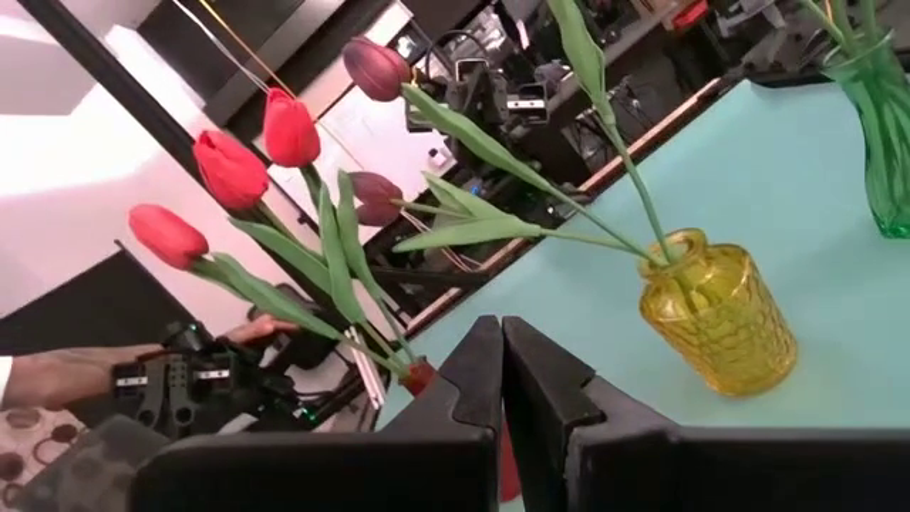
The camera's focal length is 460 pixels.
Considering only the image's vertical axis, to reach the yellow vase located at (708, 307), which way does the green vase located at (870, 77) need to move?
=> Down
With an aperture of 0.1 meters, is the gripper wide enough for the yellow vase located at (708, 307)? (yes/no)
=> Yes
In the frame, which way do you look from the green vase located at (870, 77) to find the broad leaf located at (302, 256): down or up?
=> Down
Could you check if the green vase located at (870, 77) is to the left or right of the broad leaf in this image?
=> Right
